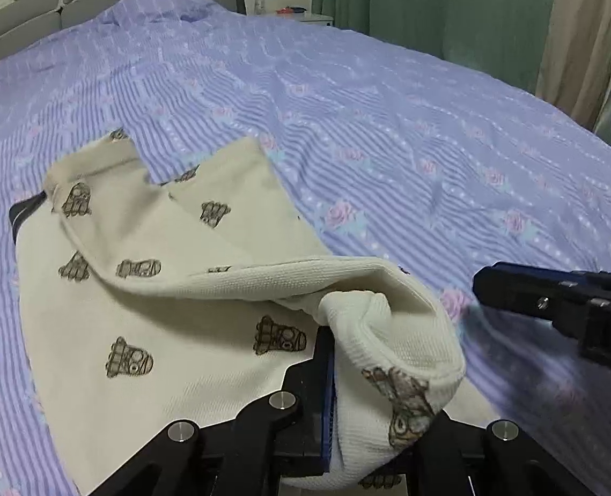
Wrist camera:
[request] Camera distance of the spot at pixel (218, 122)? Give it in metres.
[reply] 0.281 m
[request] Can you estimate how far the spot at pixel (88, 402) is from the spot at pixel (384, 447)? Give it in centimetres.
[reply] 10.8 cm
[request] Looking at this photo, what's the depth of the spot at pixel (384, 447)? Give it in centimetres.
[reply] 6.4 cm
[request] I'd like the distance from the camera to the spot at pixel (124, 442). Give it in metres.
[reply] 0.089 m
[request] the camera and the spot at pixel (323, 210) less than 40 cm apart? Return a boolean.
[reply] true
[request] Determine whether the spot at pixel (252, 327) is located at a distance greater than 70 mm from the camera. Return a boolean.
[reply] true
